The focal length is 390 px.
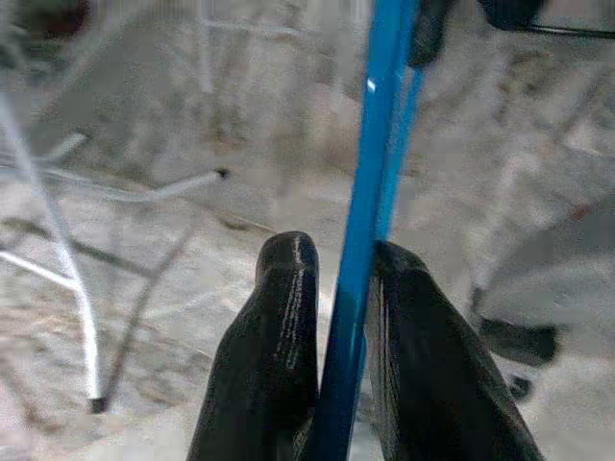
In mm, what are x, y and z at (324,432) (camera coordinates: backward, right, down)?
(-70, 3, 36)

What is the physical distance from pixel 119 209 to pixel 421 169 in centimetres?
76.6

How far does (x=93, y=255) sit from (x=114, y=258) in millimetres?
58

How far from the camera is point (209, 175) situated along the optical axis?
0.95m

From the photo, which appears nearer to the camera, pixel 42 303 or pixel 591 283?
pixel 591 283

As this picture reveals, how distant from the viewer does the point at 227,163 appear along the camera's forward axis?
1015mm

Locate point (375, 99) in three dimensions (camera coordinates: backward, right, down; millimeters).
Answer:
(-85, 15, -29)

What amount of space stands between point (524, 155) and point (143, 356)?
0.98 meters

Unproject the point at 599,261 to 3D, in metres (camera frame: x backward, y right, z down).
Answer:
(-0.240, 0.183, 0.019)

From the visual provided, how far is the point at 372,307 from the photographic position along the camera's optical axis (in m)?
0.08

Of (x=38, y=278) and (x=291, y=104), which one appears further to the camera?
(x=291, y=104)

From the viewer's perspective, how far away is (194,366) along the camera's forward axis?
0.79m

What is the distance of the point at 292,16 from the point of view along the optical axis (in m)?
1.29

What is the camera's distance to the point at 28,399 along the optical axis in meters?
0.81

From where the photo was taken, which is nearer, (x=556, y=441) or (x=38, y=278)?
(x=556, y=441)

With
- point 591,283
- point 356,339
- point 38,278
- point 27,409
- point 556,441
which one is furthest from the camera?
point 38,278

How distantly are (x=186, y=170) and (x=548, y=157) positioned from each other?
2.944 ft

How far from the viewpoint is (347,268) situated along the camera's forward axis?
0.08 m

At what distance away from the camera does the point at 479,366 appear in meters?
0.06

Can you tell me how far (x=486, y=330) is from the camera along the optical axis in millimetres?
394

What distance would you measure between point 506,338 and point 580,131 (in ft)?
2.62

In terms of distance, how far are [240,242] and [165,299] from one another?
207mm

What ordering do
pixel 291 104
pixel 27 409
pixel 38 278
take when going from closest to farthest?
1. pixel 27 409
2. pixel 38 278
3. pixel 291 104
